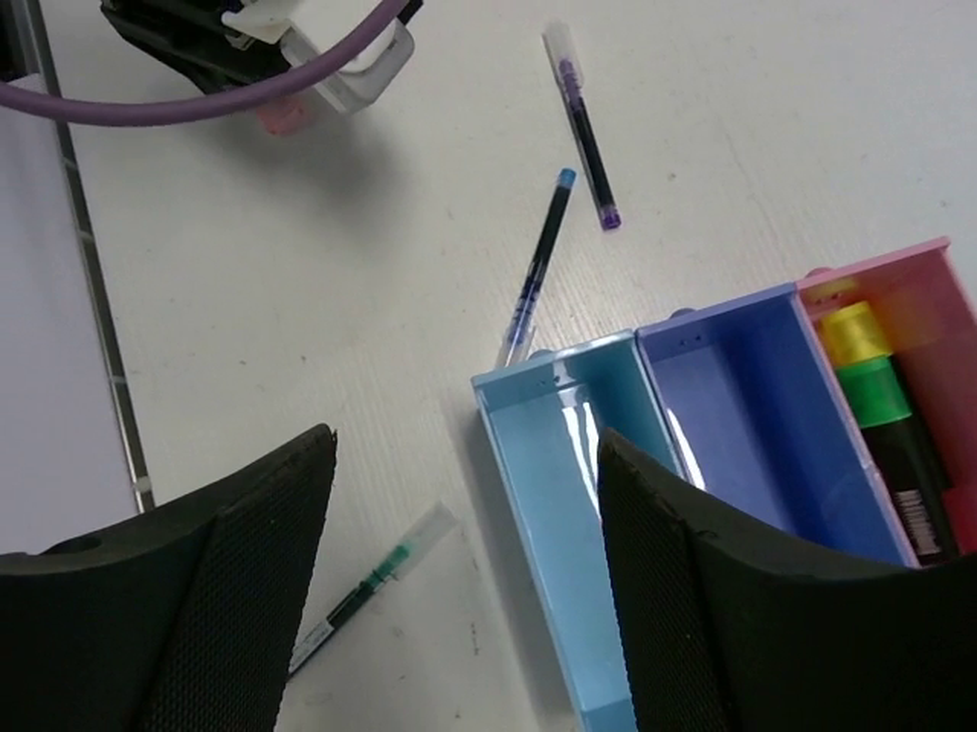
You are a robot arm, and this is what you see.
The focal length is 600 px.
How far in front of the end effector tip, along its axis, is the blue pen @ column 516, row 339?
14.7 centimetres
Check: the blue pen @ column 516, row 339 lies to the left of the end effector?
No
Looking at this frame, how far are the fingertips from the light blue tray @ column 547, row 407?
18.1 centimetres
